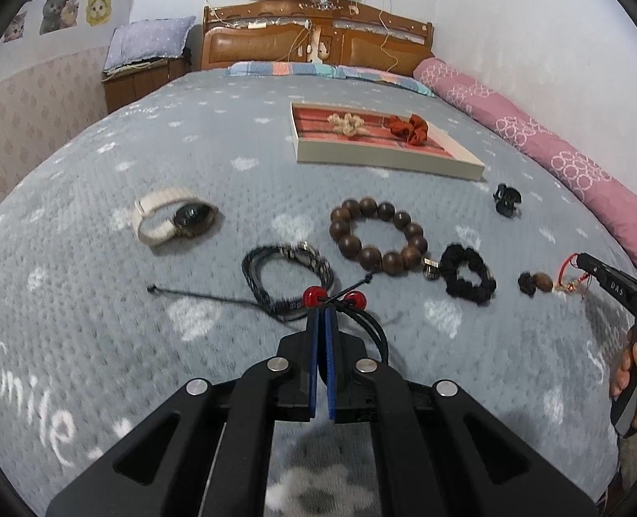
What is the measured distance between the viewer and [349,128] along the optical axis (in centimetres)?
40.9

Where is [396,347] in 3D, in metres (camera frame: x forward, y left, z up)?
(0.161, -0.052, -0.060)

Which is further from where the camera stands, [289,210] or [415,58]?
[415,58]

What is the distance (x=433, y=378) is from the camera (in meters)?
0.143

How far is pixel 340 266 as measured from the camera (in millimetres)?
210

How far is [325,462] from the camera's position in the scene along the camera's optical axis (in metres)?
0.103

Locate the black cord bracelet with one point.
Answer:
[365, 319]

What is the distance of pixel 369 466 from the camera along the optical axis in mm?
102

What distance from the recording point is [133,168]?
29.4 cm

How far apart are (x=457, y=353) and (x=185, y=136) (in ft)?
1.658

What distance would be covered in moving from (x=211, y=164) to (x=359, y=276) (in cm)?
24.9

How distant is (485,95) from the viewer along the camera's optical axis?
3.191 ft

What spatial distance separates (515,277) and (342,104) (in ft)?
2.221

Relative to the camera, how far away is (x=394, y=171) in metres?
0.352

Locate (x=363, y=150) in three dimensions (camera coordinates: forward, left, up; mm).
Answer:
(330, -61, 148)

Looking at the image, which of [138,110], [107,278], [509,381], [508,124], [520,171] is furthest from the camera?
[508,124]

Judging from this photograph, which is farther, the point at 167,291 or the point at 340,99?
the point at 340,99

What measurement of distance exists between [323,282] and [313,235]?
5.7cm
